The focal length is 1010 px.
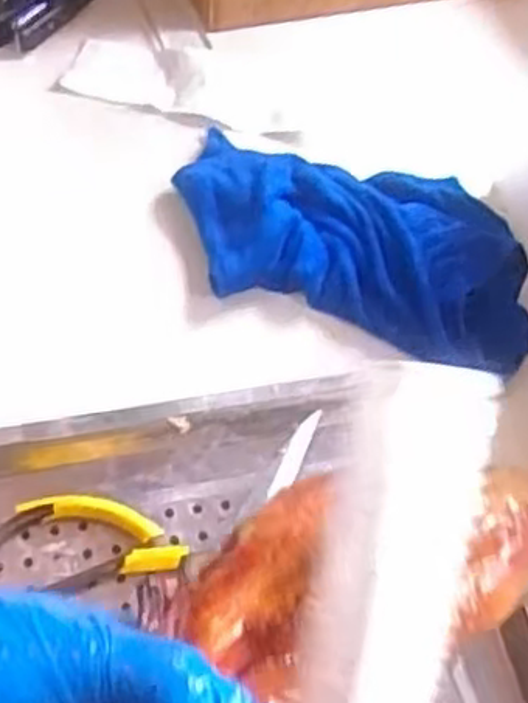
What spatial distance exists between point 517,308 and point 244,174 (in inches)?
8.13

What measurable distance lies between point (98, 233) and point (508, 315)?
299 millimetres

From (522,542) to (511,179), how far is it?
45.6 cm

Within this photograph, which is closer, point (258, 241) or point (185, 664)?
point (185, 664)

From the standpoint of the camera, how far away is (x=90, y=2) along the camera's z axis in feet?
2.806

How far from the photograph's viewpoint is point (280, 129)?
790 millimetres

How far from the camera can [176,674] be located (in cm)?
29.0

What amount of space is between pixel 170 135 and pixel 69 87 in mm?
104

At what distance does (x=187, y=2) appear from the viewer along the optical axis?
0.850 m

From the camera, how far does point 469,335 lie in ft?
2.280

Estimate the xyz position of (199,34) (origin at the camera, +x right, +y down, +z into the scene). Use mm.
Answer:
(-55, -267, 838)

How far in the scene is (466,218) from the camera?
726 mm

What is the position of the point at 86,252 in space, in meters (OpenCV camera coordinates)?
(-0.136, -0.076, 0.758)

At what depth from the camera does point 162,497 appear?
571mm

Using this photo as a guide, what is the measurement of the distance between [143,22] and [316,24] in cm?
14.7

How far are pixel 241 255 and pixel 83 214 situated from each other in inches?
6.46

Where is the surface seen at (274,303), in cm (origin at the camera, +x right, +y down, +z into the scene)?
(0.6, -3.4, 69.5)

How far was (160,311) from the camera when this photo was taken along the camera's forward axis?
27.79 inches

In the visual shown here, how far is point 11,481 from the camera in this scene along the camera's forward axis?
0.563m
